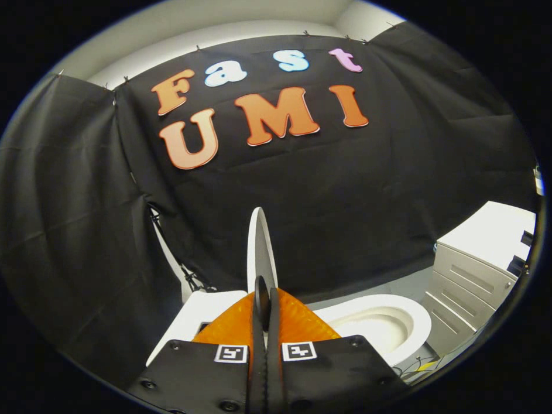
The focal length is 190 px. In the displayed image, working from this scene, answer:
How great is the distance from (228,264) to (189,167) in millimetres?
802

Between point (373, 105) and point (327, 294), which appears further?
point (327, 294)

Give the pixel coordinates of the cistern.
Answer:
[204, 313]

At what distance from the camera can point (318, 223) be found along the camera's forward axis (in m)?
1.10

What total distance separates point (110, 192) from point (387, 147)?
1.65m

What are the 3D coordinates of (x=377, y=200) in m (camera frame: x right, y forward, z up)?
(0.616, 1.053, 0.051)

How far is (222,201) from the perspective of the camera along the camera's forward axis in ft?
3.61

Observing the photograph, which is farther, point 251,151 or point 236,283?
point 236,283

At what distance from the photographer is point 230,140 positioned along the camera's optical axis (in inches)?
38.54

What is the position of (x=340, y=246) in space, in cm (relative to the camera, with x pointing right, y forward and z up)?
(41.1, 113.5, -27.8)

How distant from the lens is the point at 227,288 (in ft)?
4.47

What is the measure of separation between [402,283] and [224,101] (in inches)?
72.23

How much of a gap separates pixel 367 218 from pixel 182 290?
1448mm

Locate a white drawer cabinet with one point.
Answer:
(476,272)

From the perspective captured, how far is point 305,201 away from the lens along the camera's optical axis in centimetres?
106.7

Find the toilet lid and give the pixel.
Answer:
(260, 246)

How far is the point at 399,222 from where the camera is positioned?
108.4 cm

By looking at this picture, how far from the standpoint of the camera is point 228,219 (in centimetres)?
114.3

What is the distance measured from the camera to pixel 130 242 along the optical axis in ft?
2.78

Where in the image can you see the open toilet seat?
(412, 316)

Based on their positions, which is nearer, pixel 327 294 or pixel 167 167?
pixel 167 167
